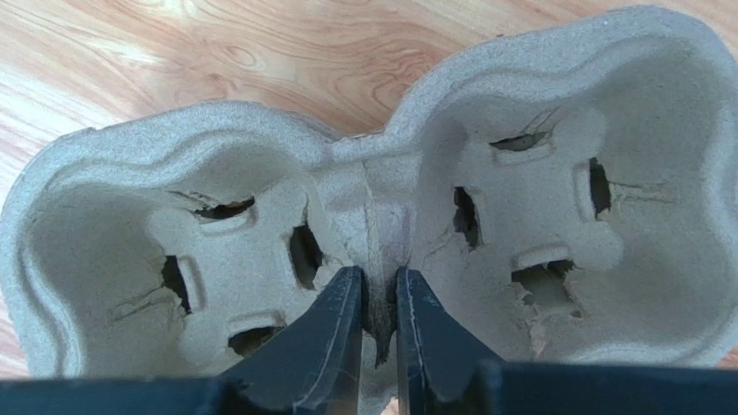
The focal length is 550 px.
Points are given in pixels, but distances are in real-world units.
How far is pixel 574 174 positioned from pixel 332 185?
10.4 cm

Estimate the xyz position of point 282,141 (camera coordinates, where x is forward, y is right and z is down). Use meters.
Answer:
(0.144, -0.023, -0.017)

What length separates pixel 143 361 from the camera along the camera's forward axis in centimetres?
17.7

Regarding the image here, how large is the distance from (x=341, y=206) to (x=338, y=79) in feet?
0.345

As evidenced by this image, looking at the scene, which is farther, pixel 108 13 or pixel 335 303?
pixel 108 13

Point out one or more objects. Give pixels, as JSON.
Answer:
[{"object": "cup carrier", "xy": [606, 133]}]

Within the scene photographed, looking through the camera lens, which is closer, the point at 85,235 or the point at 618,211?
the point at 85,235

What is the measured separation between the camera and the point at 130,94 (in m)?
0.233

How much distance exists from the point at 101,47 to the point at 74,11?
18mm

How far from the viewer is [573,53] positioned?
14.6 centimetres

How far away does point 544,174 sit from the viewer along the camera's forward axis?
0.203 metres

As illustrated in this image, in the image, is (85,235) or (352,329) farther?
(85,235)

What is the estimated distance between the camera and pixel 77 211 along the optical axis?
6.25 inches

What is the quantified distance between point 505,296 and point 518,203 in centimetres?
3.5

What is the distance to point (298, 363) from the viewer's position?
82 millimetres

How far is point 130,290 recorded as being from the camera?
182 mm

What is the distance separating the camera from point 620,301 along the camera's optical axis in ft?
0.599

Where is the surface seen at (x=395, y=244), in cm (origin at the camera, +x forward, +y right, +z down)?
(14.2, 0.7, 1.0)
